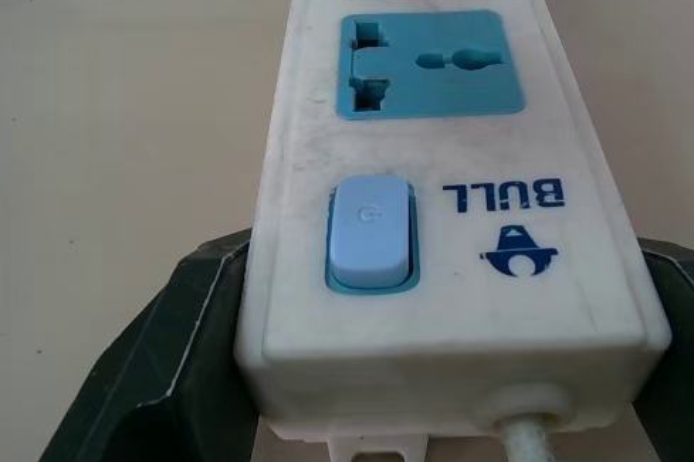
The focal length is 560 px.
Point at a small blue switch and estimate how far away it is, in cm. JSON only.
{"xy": [371, 213], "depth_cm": 7.5}
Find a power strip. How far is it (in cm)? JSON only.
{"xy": [449, 284], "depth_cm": 7.0}
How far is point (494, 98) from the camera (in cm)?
9.2
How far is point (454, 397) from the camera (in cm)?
7.2
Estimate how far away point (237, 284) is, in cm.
7.4
